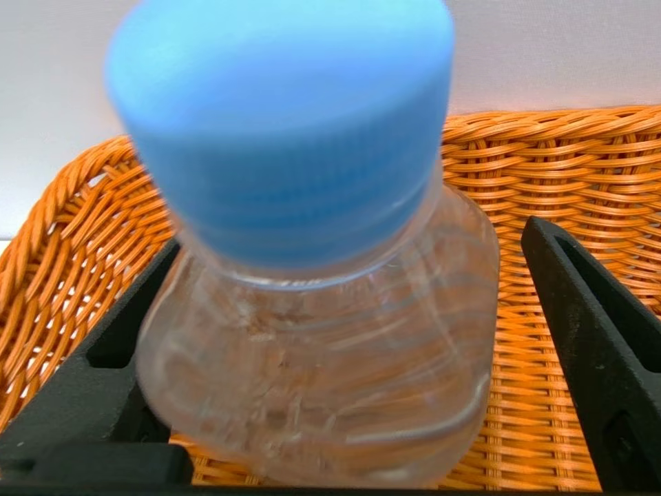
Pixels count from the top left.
Input: Could you check which is nearer to the camera, pixel (16,83) or pixel (499,67)?
Output: Pixel (499,67).
Input: Compute the depth of pixel (547,125) in camera coordinates. Don't use digits.
Output: Seventeen centimetres.
Input: What's the camera depth reading for pixel (501,465)? Don't use digits.
Output: Seventeen centimetres.
Input: From this vantage point, how far off is pixel (452,94)? Don't use digits.
Output: Eighteen centimetres.
Input: Judging by depth only, is pixel (621,376) nearer to the viewer than pixel (617,168)? Answer yes or no.
Output: Yes.
Input: If you stretched a string from pixel (499,67) straight to pixel (452,94), how long would it be? Don't use digits.
Output: Two centimetres.
Input: dist pixel (621,376) to pixel (547,125)? Don't use digits.
Output: Twelve centimetres.
